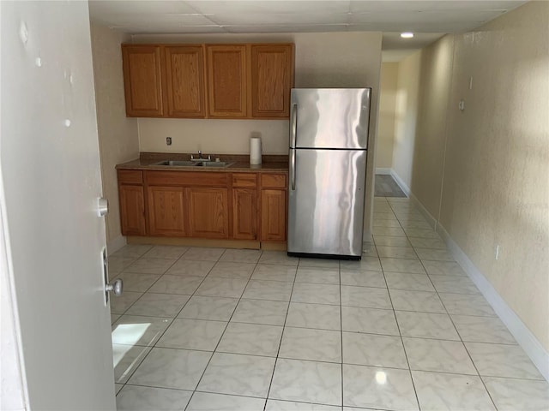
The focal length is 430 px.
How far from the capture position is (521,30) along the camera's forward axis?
299cm

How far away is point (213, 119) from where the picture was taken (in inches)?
187

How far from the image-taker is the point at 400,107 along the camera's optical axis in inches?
332

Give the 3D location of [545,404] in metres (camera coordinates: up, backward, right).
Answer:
(-1.02, -2.21, 1.39)

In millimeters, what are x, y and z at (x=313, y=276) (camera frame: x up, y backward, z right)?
(-643, -3883, 350)

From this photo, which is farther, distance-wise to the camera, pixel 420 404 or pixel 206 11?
pixel 206 11

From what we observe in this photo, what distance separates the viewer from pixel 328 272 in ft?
13.1

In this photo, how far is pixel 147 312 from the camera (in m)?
3.17

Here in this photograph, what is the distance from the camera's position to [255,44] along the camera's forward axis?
430 cm

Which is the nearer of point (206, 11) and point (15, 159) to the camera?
point (15, 159)

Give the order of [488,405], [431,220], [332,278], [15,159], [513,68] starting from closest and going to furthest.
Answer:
[15,159] → [488,405] → [513,68] → [332,278] → [431,220]

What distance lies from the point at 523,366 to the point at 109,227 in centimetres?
371

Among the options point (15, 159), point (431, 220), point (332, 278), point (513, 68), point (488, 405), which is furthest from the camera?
point (431, 220)

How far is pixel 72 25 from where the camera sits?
1.20m

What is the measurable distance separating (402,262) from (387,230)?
1110 millimetres

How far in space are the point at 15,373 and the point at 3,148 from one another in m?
0.47

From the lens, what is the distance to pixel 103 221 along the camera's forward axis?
1487 millimetres

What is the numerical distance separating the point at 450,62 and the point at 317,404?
413cm

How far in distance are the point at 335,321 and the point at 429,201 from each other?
315 centimetres

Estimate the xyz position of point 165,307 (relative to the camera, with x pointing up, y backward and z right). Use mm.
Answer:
(-768, -3240, -813)

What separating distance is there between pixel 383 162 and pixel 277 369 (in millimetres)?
7403

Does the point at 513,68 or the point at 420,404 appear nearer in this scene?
the point at 420,404

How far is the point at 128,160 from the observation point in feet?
15.6
